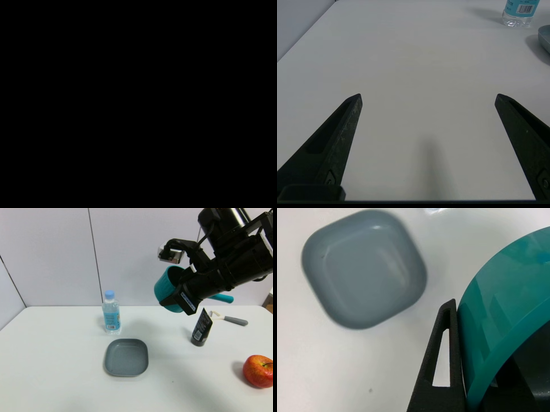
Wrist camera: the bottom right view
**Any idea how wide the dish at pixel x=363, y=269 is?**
14.4 cm.

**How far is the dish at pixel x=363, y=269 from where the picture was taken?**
32.8 cm.

